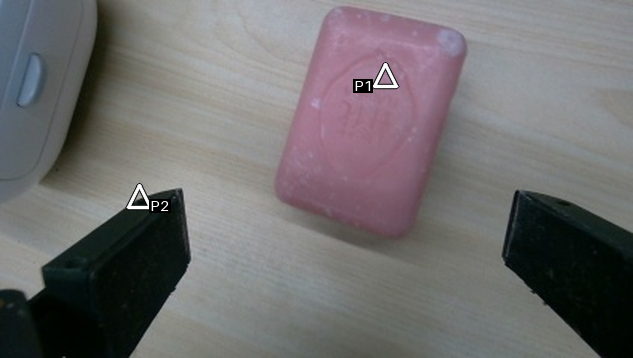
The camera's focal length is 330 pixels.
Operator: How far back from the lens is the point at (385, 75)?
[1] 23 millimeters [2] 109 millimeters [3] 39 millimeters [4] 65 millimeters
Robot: 2
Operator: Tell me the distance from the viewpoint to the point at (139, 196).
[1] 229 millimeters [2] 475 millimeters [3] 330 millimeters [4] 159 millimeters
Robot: 4
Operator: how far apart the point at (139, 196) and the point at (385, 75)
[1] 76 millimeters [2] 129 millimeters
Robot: 2
